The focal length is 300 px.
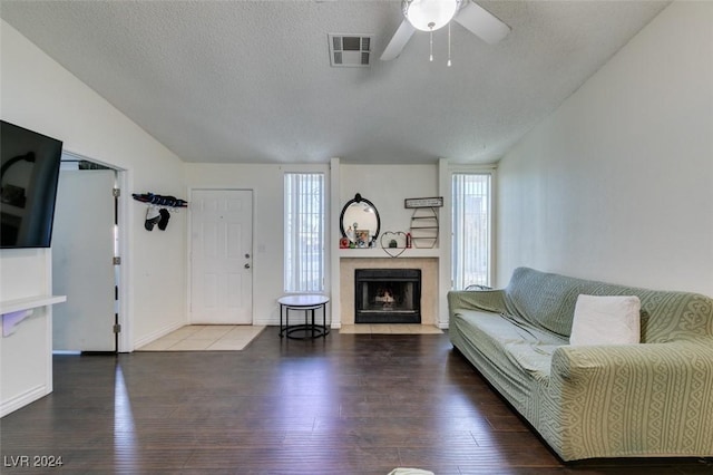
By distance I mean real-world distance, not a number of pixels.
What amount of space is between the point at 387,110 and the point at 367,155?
1050 mm

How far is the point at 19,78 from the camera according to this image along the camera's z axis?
2.14 m

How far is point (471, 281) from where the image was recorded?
177 inches

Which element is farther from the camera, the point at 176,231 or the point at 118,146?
the point at 176,231

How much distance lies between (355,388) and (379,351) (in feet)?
2.85

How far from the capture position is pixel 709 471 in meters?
1.57

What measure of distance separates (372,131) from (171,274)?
3.23 m

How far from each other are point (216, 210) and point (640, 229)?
469cm

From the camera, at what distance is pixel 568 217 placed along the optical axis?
2.88 m

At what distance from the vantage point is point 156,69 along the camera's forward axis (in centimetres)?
249

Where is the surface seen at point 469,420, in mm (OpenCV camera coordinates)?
(767, 1244, 2012)

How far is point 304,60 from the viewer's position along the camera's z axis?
7.91 ft

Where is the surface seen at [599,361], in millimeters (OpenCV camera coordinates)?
(1245, 635, 1516)

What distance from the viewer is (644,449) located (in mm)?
1583

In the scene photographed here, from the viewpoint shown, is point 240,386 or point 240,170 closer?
point 240,386

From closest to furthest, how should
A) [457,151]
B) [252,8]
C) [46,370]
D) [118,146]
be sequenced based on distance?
[252,8]
[46,370]
[118,146]
[457,151]

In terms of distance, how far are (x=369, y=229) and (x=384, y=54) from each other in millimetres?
2691

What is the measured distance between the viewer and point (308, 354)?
10.5ft

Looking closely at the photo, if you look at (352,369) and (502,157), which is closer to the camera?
(352,369)

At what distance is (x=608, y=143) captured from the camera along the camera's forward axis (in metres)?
2.40

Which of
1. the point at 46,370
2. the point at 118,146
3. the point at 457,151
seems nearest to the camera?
the point at 46,370

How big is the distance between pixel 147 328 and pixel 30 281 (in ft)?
4.87

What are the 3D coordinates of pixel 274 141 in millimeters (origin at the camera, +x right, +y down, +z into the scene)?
(-1012, -1191, 3662)
